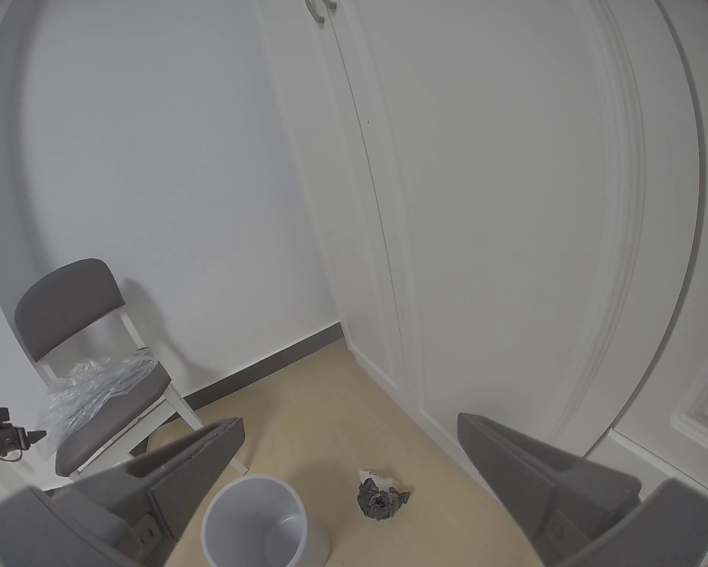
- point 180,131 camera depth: 61.0 cm
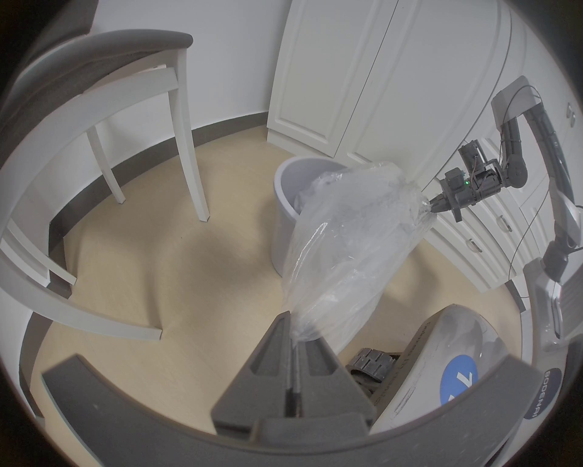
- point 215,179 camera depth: 55.0 cm
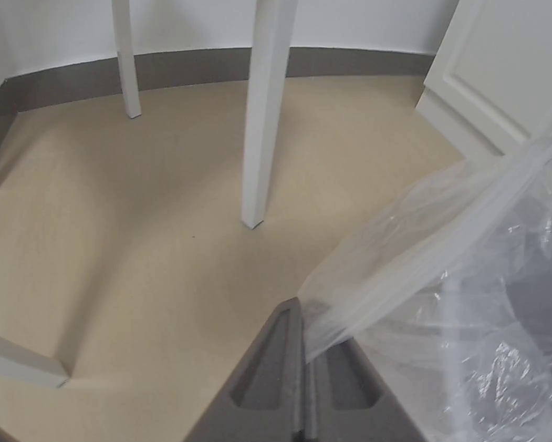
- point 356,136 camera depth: 58.1 cm
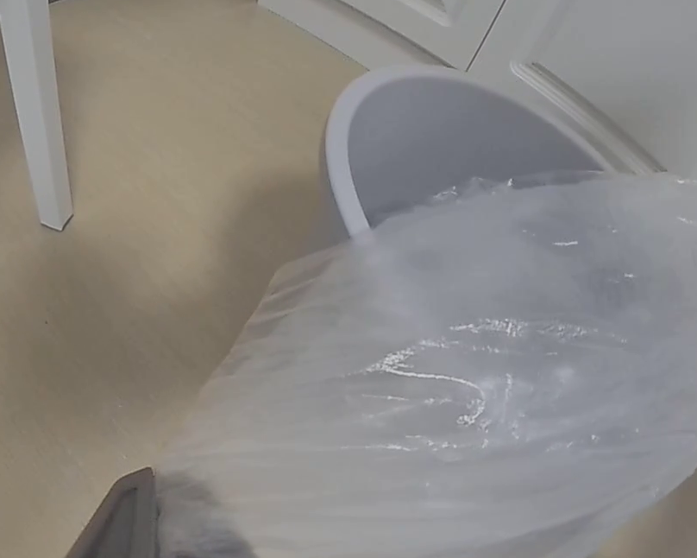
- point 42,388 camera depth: 28.7 cm
